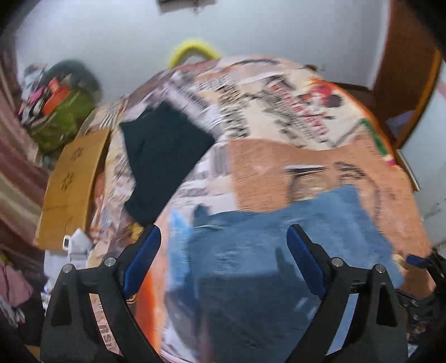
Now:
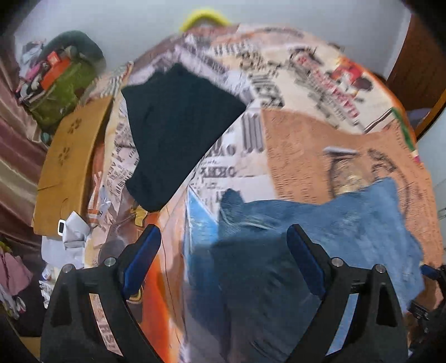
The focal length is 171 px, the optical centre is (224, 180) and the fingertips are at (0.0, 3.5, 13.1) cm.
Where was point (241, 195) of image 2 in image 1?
[211, 209]
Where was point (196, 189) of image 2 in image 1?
[176, 206]
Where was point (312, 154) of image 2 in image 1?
[273, 174]
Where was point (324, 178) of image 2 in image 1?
[283, 192]
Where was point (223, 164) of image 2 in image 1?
[197, 186]
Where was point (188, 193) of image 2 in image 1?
[171, 209]
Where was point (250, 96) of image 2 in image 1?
[220, 130]
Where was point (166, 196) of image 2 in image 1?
[156, 213]
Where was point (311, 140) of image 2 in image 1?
[273, 161]
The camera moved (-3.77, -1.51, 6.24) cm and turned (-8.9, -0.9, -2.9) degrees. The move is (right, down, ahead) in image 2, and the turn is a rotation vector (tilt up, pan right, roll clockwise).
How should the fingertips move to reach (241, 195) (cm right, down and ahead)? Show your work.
Match in image 1: (211, 209)
Lens distortion: small
With the camera's turn undone = (211, 209) rotated by (8.9, 0.9, 2.9) degrees = (213, 182)
Parallax in x = 213 - 241 = -28 px
Pixels from centre = 213 - 224 = -11 px
Depth = (focal length · move right - pixels from centre · move ahead) / parallax = (171 · (-3.77) - (-11) · 6.24) / (-28) = (-644.67 - (-68.64)) / (-28) = -576.03 / (-28) = 20.6 cm
Right of the camera = (x - centre x) · depth / focal length = (241 - 224) · 20.6 / 171 = 2.0 cm
Down from the camera = (y - centre y) · depth / focal length = (195 - 180) · 20.6 / 171 = 1.8 cm
Offset = (right, down, depth) - fingertips = (2.0, 1.8, 20.6) - (0.0, 3.5, 13.1) = (2.0, -1.7, 7.5) cm
Between the fingers? no
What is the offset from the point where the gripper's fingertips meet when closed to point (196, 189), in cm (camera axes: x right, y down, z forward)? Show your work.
Match in image 1: (176, 206)
Lens distortion: too large to triangulate
Estimated depth ≈ 20.7 cm
Right of the camera = (x - centre x) · depth / focal length = (196 - 224) · 20.7 / 171 = -3.4 cm
Down from the camera = (y - centre y) · depth / focal length = (189 - 180) · 20.7 / 171 = 1.1 cm
Offset = (right, down, depth) - fingertips = (-3.4, 1.1, 20.7) - (0.0, 3.5, 13.1) = (-3.4, -2.4, 7.6) cm
Between the fingers? no
